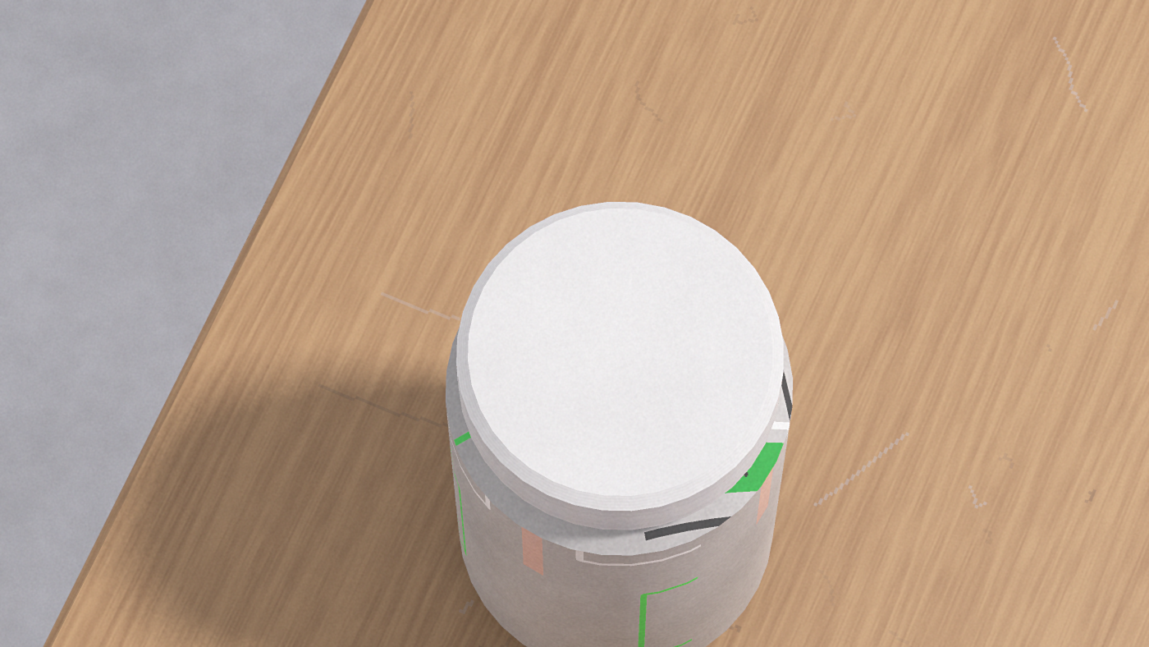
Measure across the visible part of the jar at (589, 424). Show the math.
True size ≈ 5.9 cm
Edge pixels: (448, 424), (789, 424)
Size in the image = 789 - 448 = 341 px
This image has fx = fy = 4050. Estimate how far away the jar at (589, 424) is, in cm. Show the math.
Distance from the camera = focal length * true size / size in the image = 4050 * 5.9 / 341 = 70.1 cm
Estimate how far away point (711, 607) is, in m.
0.744
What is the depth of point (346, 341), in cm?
79.6
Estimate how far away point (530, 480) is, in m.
0.678
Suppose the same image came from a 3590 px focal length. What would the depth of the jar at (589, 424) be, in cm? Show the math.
Distance from the camera = focal length * true size / size in the image = 3590 * 5.9 / 341 = 62.1 cm
